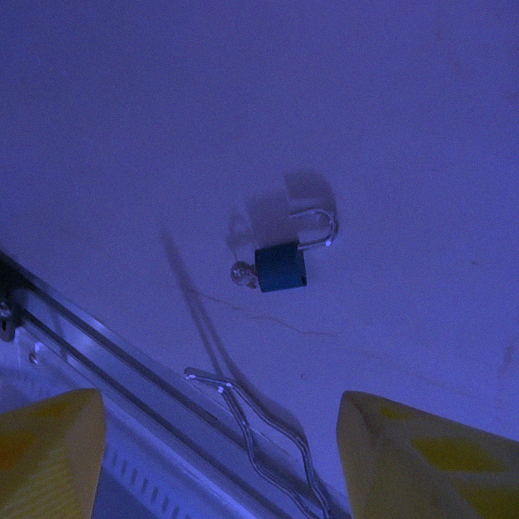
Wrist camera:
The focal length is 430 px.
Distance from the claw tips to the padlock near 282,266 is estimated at 13.8 cm.
